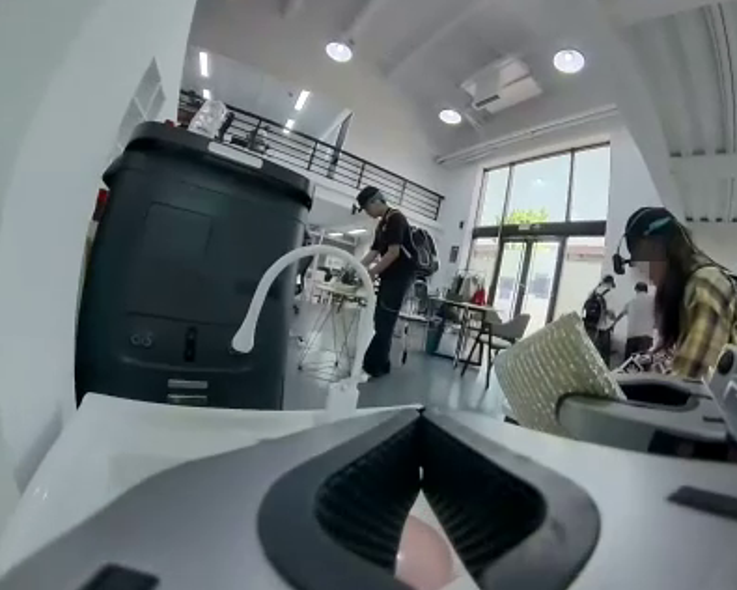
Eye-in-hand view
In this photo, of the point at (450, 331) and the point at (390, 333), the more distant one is the point at (450, 331).
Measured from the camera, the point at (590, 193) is 3.57 m away.
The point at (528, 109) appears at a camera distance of 3.93 m.
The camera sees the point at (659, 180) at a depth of 1.59 m.
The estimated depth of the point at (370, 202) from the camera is 2.09 m.
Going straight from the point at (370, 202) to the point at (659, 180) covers 2.63 m.
